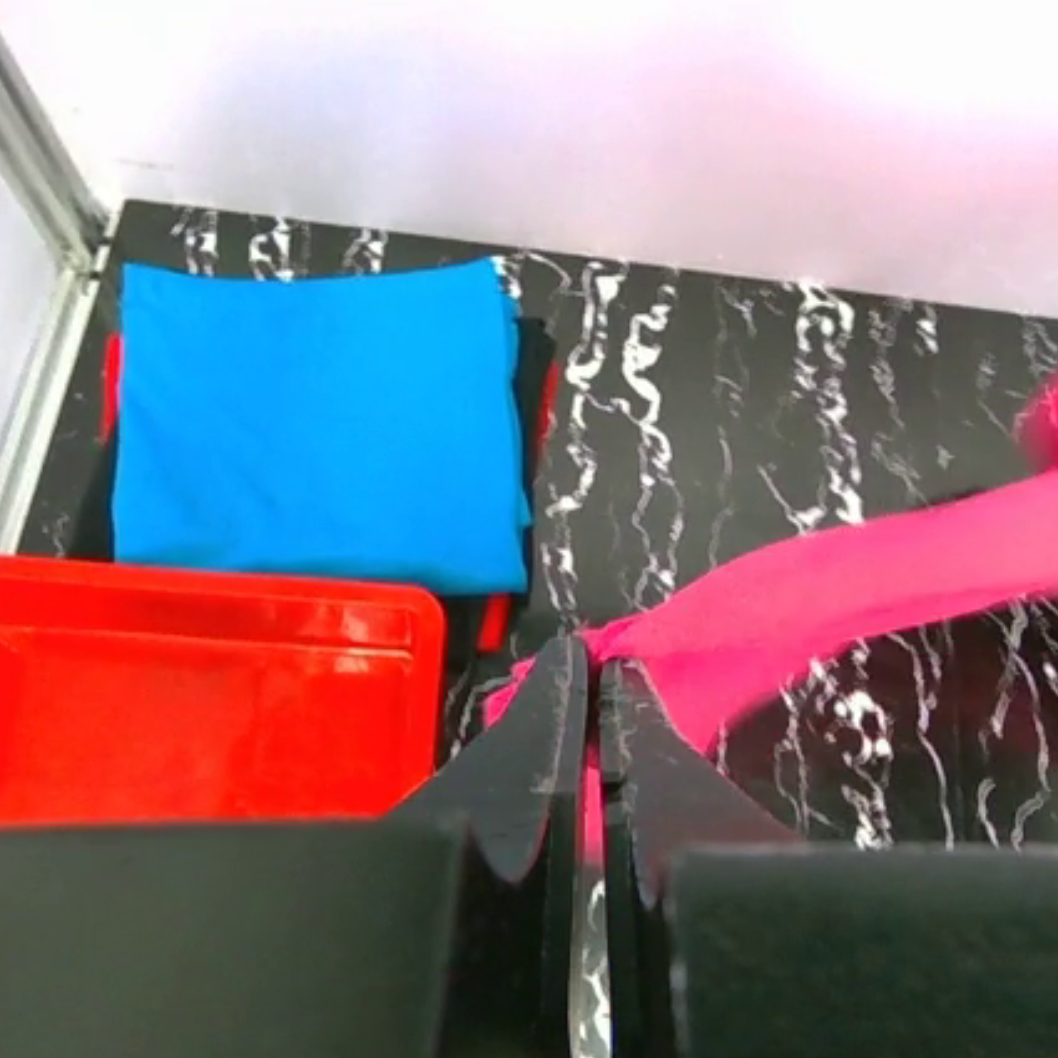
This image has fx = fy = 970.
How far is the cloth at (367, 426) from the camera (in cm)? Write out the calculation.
Actual size ≈ 21.9 cm
Edge pixels: (128, 426), (519, 426)
Size in pixels = 519 - 128 = 391 px
Distance from the camera = focal length × actual size / size in pixels = 970 × 21.9 / 391 = 54.3 cm
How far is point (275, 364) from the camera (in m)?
0.57
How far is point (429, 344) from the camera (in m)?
0.58
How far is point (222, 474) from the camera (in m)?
0.55
